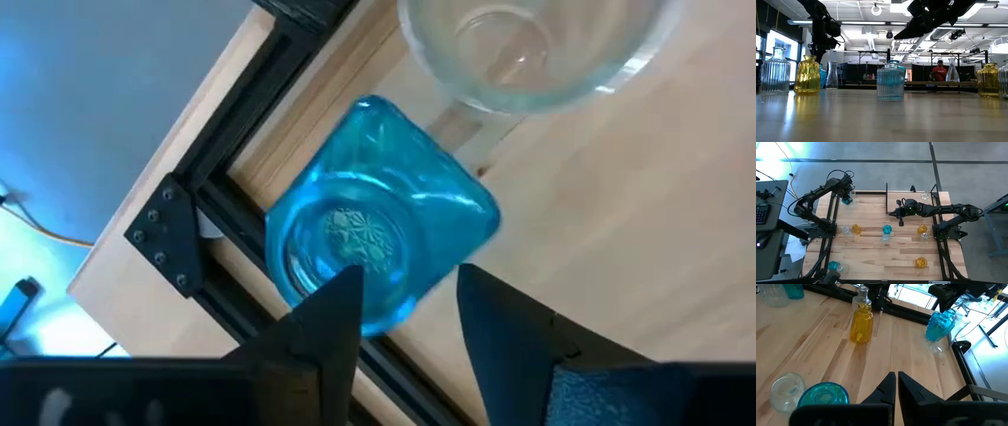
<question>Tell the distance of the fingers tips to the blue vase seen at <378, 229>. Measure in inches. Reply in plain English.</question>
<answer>Around 0.9 inches to the blue vase seen at <378, 229>.</answer>
